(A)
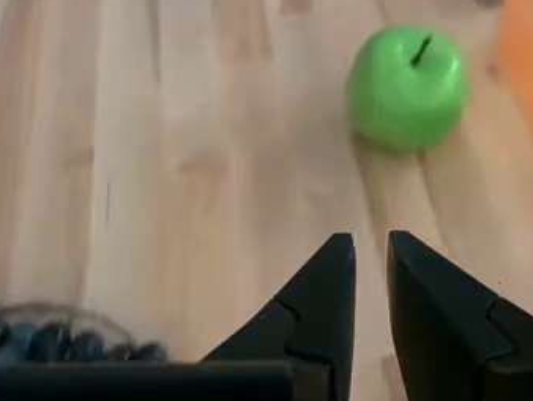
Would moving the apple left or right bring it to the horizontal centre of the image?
Left
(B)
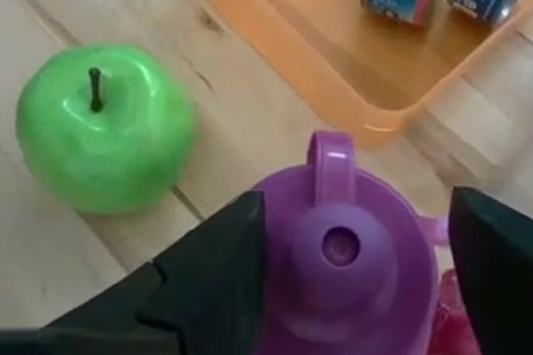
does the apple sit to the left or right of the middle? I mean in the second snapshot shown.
Left
